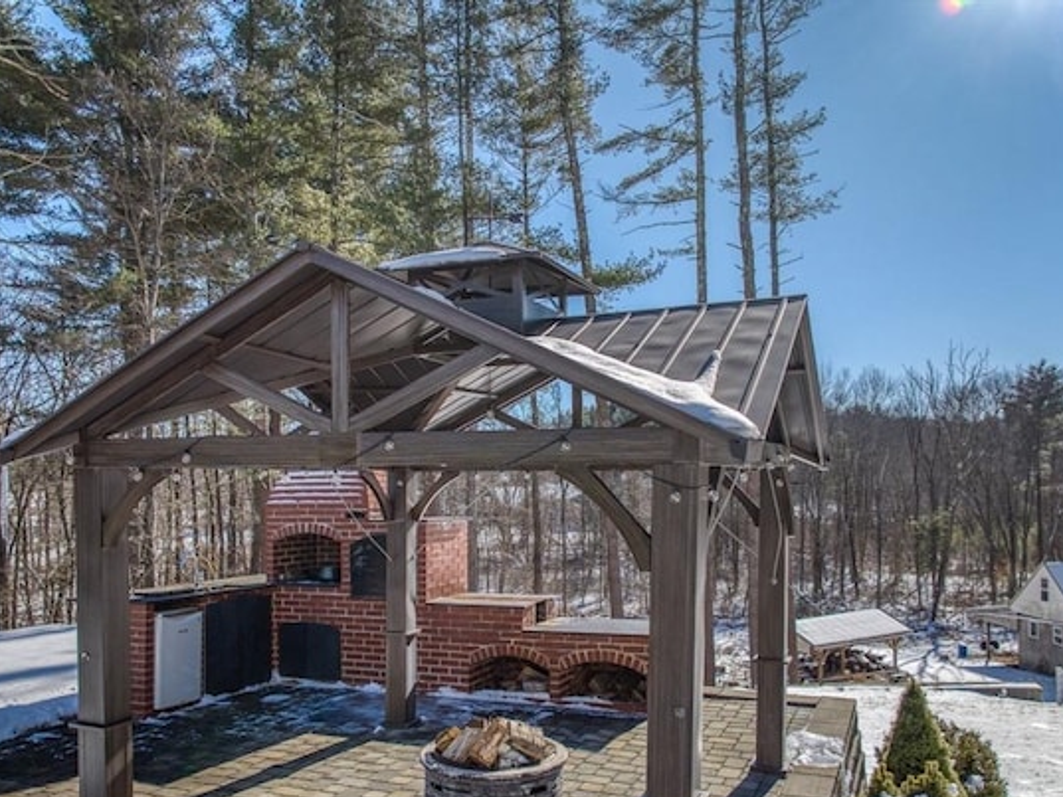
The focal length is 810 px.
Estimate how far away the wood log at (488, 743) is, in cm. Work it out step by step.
Edges: (497, 718), (481, 769)
Actual span ≈ 34.7 cm
Span in the image = √((497 − 481)² + (769 − 718)²) = 53 px
Depth = focal length × actual span ÷ span in the image = 810 × 34.7 ÷ 53 = 530.3 cm
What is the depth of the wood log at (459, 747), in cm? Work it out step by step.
Edges: (479, 728), (449, 761)
Actual span ≈ 29.5 cm
Span in the image = √((479 − 449)² + (761 − 728)²) = 45 px
Depth = focal length × actual span ÷ span in the image = 810 × 29.5 ÷ 45 = 531.0 cm
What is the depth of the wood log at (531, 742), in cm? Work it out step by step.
Edges: (510, 721), (550, 755)
Actual span ≈ 34.7 cm
Span in the image = √((550 − 510)² + (755 − 721)²) = 52 px
Depth = focal length × actual span ÷ span in the image = 810 × 34.7 ÷ 52 = 540.5 cm
